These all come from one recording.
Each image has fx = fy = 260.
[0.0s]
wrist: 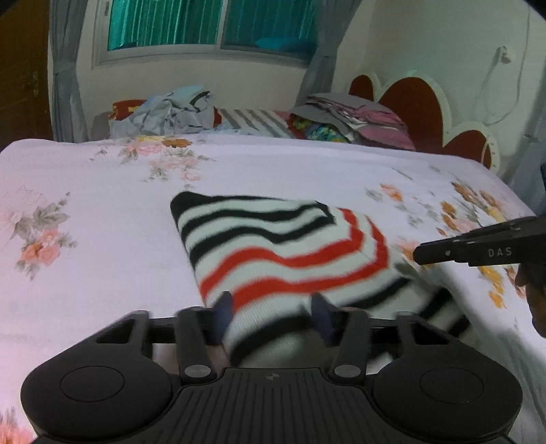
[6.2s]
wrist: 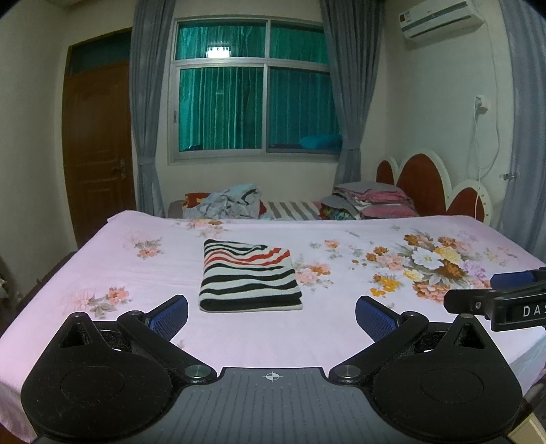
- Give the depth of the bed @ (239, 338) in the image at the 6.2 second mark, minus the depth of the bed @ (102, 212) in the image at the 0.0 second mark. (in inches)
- 6.7 in
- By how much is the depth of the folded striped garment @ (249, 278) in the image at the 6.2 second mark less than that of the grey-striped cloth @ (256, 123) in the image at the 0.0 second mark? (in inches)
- 36.3 in
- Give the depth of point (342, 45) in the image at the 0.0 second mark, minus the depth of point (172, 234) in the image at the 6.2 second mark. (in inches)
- 31.2 in
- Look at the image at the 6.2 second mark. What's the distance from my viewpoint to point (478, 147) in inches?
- Roughly 46.7 in
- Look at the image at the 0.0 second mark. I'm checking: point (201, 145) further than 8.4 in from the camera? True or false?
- True
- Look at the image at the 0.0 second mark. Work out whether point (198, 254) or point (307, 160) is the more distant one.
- Point (307, 160)
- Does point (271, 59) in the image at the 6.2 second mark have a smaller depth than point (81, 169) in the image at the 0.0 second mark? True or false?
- False
